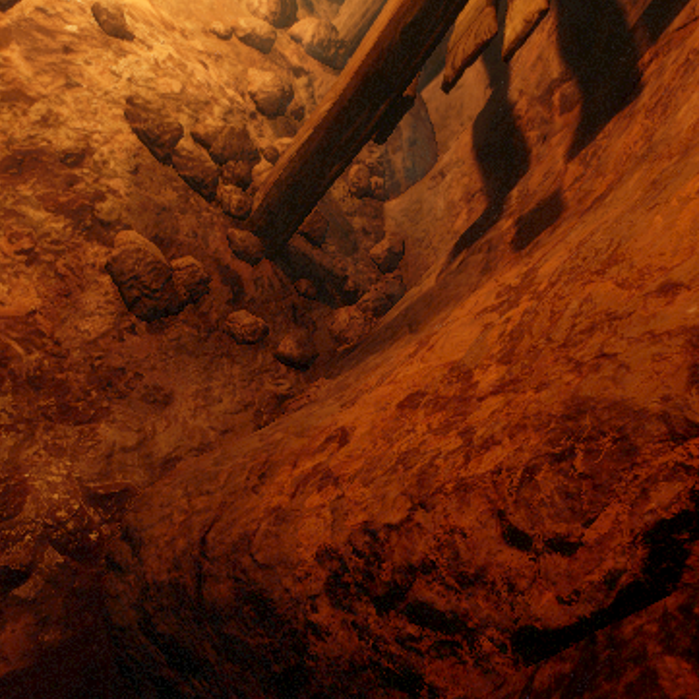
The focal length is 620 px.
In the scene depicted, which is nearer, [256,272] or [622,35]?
[622,35]

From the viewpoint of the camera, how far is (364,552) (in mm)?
1302

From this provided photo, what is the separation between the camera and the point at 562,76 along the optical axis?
3.34 meters

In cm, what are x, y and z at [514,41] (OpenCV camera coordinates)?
(47, -88, 206)

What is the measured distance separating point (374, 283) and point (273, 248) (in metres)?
0.91

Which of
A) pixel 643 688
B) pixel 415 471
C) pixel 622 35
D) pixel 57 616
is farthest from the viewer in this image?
pixel 622 35

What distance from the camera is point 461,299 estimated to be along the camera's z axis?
2472 mm

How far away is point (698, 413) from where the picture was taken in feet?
2.98

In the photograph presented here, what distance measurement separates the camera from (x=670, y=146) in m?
1.89

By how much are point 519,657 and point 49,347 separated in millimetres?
2197

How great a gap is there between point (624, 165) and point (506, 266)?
47 centimetres

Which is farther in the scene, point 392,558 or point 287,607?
point 287,607

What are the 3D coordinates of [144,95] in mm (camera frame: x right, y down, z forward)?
(-1022, -1207, 3223)

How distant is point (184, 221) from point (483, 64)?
9.19ft

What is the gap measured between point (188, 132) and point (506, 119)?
172cm

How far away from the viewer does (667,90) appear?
2.17 m

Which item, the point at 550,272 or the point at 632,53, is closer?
the point at 550,272

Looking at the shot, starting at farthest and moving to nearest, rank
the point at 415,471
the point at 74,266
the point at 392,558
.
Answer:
1. the point at 74,266
2. the point at 415,471
3. the point at 392,558

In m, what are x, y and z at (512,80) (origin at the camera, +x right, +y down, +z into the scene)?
(0.89, -1.45, 3.85)

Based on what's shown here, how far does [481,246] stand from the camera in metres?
2.79

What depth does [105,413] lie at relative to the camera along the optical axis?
240 cm

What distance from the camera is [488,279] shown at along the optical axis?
2422 millimetres

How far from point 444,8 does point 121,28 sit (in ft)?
6.33
